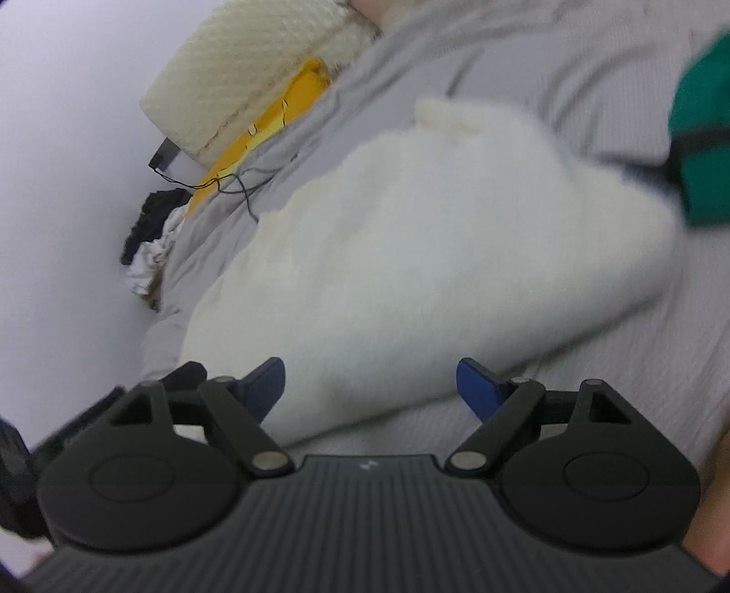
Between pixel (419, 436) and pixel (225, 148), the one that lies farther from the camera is pixel (225, 148).
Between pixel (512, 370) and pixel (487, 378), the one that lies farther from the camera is pixel (512, 370).
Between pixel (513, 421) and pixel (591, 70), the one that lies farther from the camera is pixel (591, 70).
